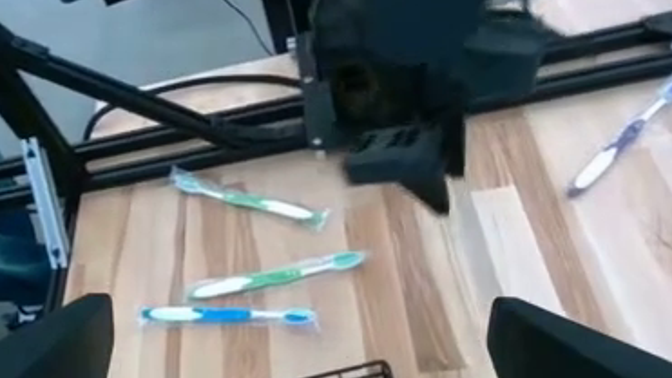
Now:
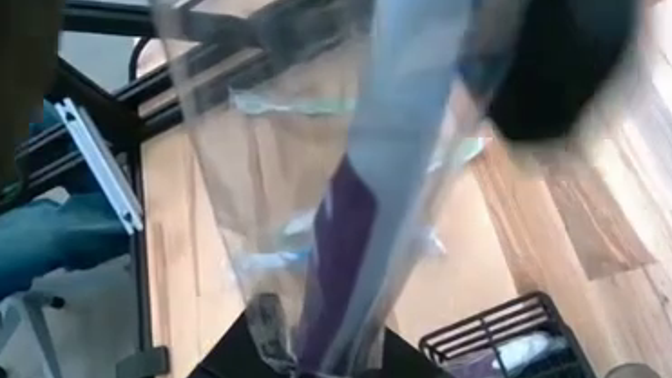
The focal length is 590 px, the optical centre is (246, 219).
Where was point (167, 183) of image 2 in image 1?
[97, 234]
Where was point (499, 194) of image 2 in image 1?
[367, 298]
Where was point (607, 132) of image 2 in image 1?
[450, 267]
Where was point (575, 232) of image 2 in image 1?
[416, 335]
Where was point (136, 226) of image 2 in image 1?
[61, 263]
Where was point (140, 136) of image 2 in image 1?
[83, 187]
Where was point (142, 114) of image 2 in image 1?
[90, 169]
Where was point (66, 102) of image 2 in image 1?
[31, 140]
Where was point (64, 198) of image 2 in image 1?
out of view
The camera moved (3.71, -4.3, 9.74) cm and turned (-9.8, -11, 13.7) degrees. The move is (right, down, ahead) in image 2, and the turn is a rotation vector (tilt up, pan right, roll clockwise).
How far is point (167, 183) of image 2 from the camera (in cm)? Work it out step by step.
In image 1: (97, 234)
Lens distortion: small
With the camera's turn undone = (97, 234) rotated by (9.8, 11, -13.7) degrees = (208, 155)
Parallax in x = 208 − 167 = 41 px
Pixels from centre = 208 − 246 = -38 px
Depth = (focal length × move right − pixels from centre × move ahead) ÷ parallax = (590 × 3.71 − (-38) × 9.74) ÷ 41 = (2188.9 − (-370.12)) ÷ 41 = 2559.02 ÷ 41 = 62.4 cm
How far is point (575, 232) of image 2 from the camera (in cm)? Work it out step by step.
In image 1: (416, 335)
Lens distortion: small
With the camera's turn undone = (416, 335) rotated by (9.8, 11, -13.7) degrees = (556, 178)
Parallax in y = 178 − 232 = -54 px
Pixels from centre = 178 − 219 = -41 px
Depth = (focal length × move down − pixels from centre × move ahead) ÷ parallax = (590 × (-4.3) − (-41) × 9.74) ÷ (-54) = (-2537 − (-399.34)) ÷ (-54) = -2137.66 ÷ (-54) = 39.6 cm
